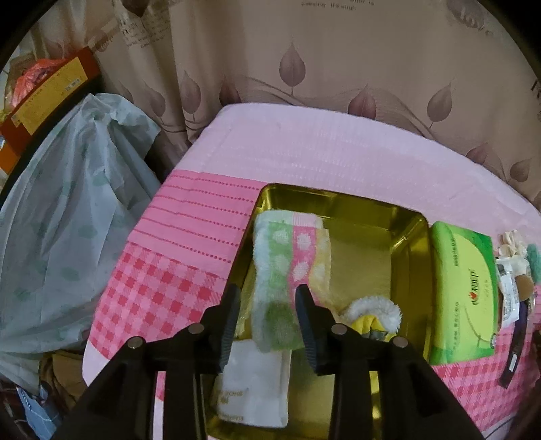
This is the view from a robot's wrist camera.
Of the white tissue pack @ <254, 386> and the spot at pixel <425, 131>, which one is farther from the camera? The spot at pixel <425, 131> is farther.
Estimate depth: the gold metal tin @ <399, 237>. Roughly 20.7cm from the viewpoint.
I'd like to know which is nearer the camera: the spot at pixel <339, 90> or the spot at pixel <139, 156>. The spot at pixel <339, 90>, by the look of it.
